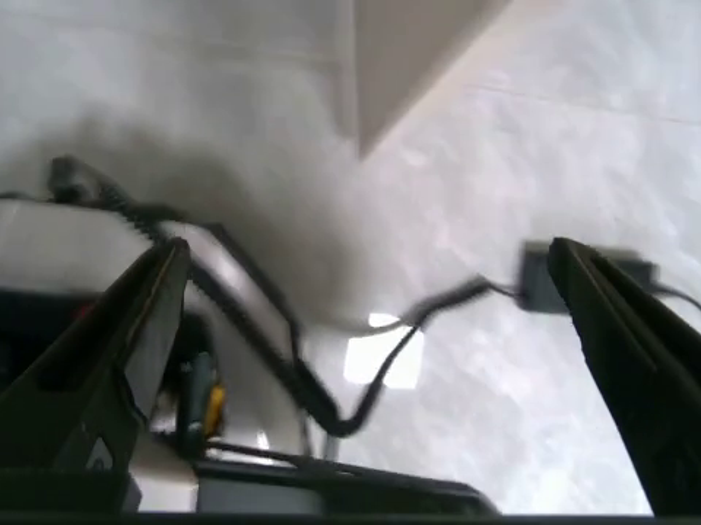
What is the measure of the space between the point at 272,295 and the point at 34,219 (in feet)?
0.90

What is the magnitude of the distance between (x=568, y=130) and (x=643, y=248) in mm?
233

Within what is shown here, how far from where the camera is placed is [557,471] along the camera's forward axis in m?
0.86

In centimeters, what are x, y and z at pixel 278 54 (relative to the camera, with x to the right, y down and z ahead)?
(-11.6, -33.0, 74.9)

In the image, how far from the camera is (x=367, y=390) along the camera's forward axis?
0.82m

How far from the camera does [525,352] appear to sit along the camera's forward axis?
0.82 m

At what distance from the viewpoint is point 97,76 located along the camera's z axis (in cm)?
73.9

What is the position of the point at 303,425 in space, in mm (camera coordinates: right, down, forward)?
(-59, 199, 579)

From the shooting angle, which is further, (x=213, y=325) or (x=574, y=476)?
(x=574, y=476)

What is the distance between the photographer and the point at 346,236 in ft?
2.58

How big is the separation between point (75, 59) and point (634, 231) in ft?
3.10

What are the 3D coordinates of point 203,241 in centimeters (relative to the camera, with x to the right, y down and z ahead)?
(-16.6, -2.4, 53.0)

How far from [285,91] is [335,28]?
12.5 cm

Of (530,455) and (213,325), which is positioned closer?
(213,325)

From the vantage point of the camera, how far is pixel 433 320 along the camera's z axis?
0.81 m

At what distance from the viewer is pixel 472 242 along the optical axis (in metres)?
0.79

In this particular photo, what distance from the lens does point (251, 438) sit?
0.56 metres

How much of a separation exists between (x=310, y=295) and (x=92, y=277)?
1.177 ft

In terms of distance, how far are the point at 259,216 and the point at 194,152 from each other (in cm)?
14.5

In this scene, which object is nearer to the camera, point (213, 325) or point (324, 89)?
point (213, 325)

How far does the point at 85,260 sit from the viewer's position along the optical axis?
514 mm
